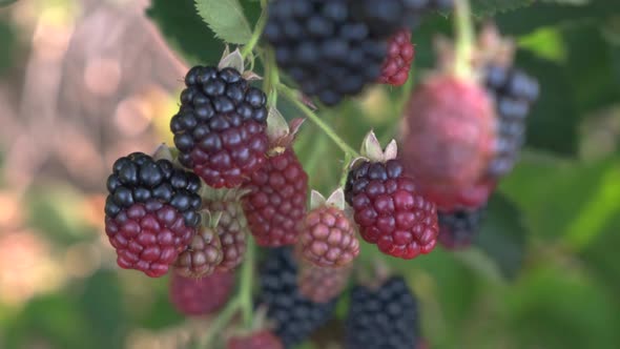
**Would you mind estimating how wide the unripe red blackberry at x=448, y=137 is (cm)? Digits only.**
1.4

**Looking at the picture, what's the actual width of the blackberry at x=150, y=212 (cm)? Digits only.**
1.8

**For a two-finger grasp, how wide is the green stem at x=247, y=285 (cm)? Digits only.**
0.3

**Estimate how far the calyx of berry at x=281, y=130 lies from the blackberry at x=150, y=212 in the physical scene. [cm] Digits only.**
3.0

